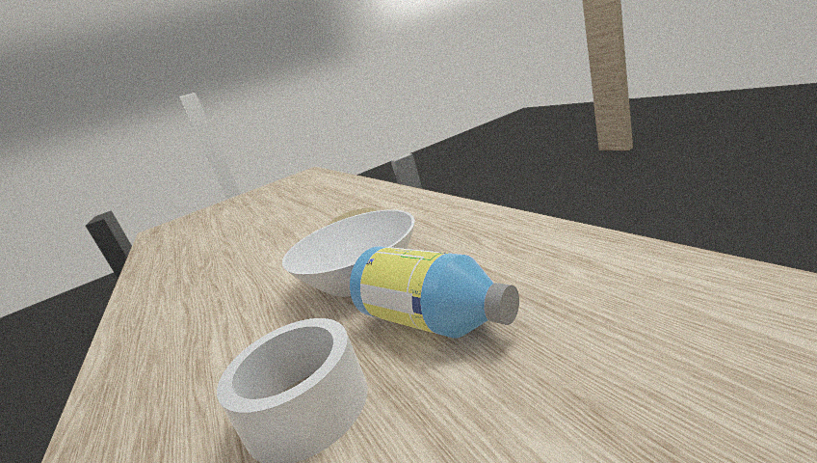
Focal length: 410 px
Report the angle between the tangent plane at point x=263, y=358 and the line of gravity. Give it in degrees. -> 0
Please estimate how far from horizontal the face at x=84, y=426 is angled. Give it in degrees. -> 0
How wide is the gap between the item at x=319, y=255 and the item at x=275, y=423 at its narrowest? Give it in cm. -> 7.7
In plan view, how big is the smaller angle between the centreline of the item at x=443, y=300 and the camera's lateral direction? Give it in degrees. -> 40
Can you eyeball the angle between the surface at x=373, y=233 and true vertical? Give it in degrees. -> 35
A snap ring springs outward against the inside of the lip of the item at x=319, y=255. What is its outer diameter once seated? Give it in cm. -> 15.6
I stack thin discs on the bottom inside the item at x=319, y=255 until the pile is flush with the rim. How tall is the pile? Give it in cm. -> 4.9
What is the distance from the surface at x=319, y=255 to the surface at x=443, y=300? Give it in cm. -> 26.5
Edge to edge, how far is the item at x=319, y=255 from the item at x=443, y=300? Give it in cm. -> 0.7
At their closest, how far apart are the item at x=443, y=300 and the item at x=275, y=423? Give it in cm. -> 4.1
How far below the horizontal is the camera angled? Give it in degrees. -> 21
